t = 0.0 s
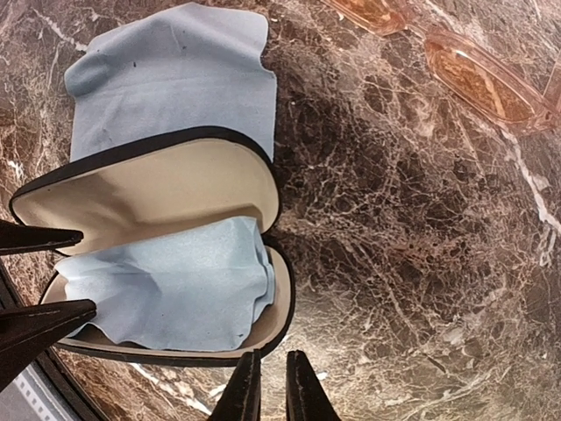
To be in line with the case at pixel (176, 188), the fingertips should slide forty-three millimetres left.
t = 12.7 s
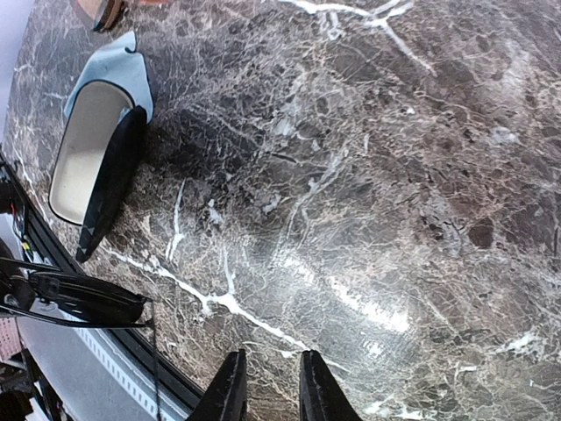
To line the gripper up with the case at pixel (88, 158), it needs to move one hundred seventy-six millimetres left.
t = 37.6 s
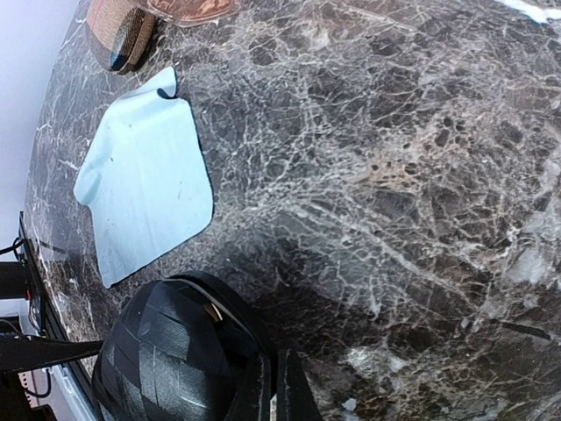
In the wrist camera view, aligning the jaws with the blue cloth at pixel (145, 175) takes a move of seventy-seven millimetres left and thirty-three millimetres up.
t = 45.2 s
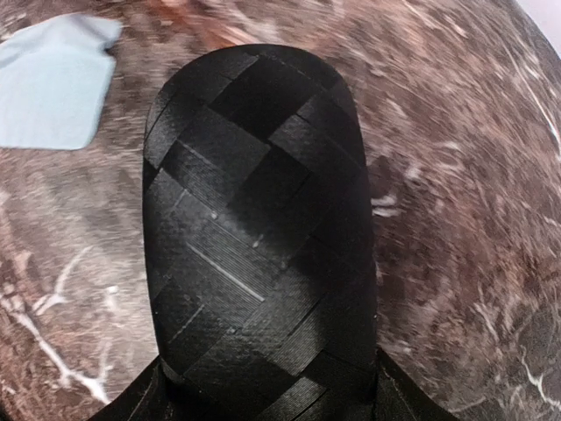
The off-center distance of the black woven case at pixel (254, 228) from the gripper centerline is four millimetres left.
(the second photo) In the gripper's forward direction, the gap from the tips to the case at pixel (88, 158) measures one hundred eighty-three millimetres.
